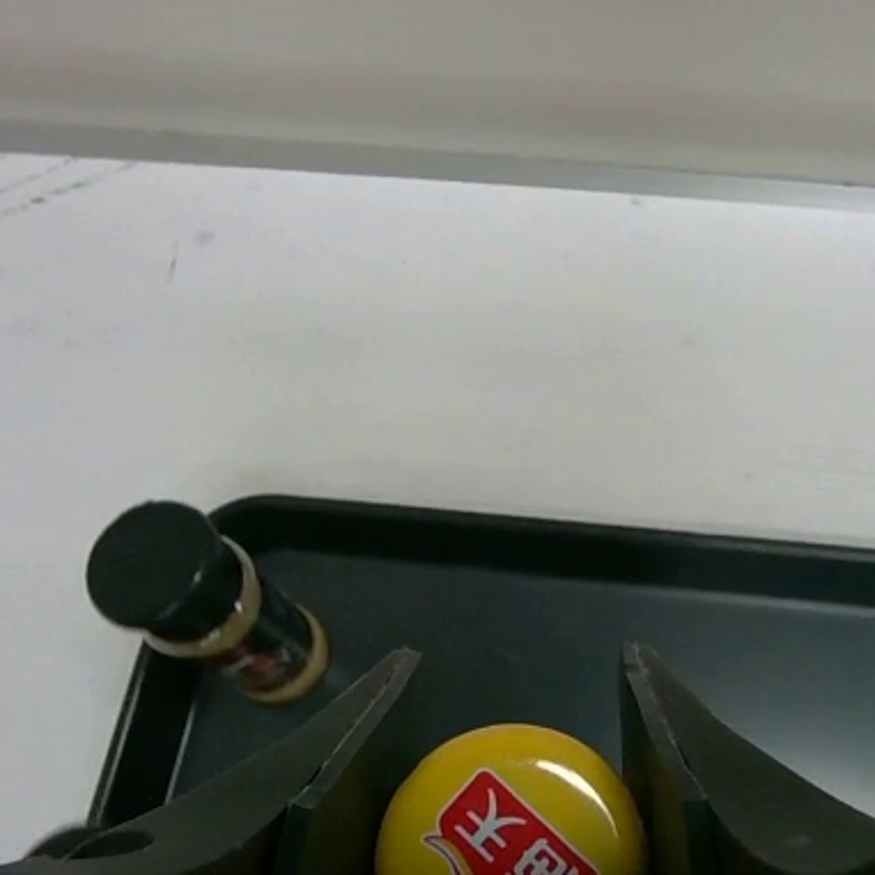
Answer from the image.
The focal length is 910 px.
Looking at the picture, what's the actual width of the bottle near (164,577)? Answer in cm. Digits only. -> 3.7
